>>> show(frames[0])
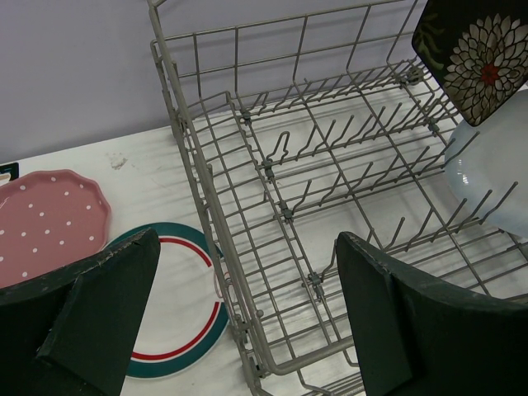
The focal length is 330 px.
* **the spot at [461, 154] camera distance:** 19.1 inches
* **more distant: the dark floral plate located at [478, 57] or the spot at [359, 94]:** The spot at [359, 94]
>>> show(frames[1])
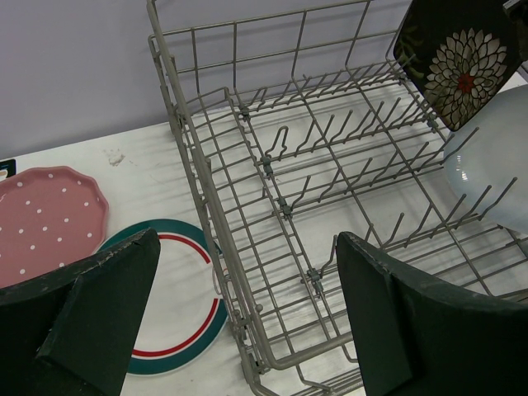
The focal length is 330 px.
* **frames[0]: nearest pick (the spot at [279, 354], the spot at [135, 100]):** The spot at [279, 354]
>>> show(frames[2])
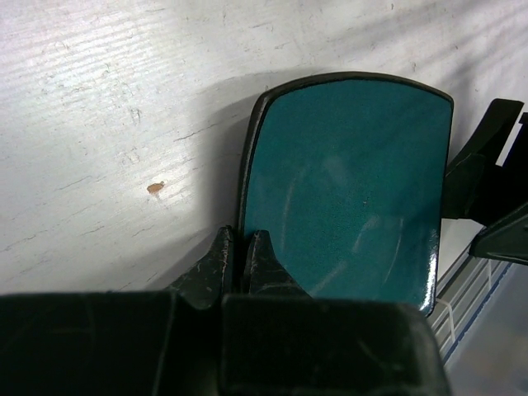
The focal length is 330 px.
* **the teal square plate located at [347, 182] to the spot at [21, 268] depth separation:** 3.0 inches
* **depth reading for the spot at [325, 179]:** 6.9 inches
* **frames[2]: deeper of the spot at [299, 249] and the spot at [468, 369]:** The spot at [468, 369]
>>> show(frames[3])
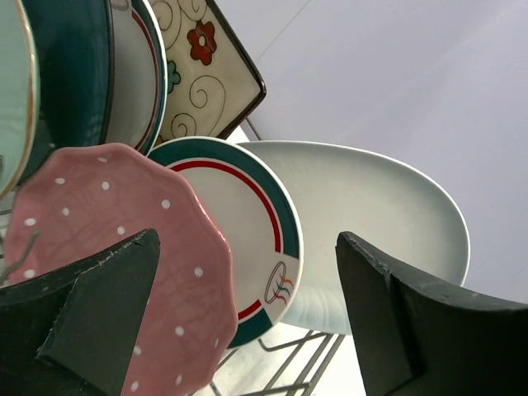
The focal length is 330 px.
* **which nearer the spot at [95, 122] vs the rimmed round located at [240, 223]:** The spot at [95, 122]
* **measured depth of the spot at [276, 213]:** 11.0 inches
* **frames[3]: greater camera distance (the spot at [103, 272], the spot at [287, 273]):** The spot at [287, 273]
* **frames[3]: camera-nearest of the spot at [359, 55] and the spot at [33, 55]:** The spot at [33, 55]
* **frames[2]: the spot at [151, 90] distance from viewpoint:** 4.9 inches
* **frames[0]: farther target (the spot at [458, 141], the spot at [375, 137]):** The spot at [375, 137]
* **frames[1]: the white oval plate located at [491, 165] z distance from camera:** 18.0 inches
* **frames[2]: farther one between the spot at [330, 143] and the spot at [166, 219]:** The spot at [330, 143]
